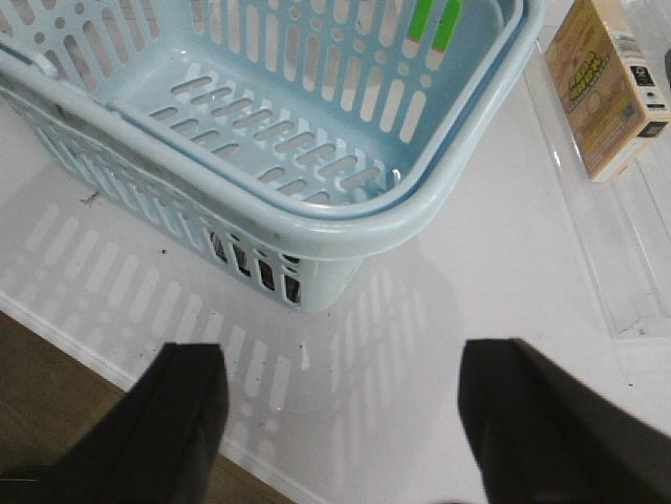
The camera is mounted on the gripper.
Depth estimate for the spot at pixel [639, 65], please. Somewhere near 40.9cm.
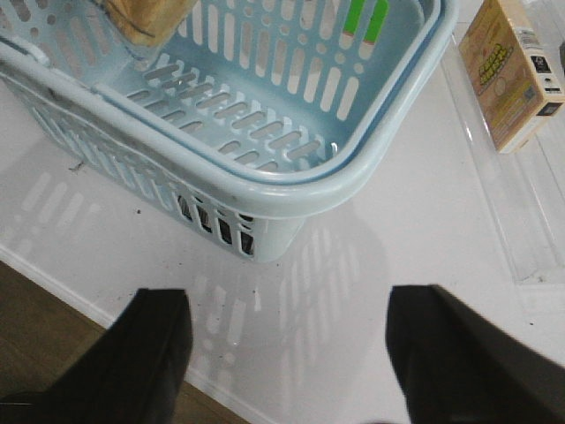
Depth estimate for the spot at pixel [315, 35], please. Somewhere near 37.4cm.
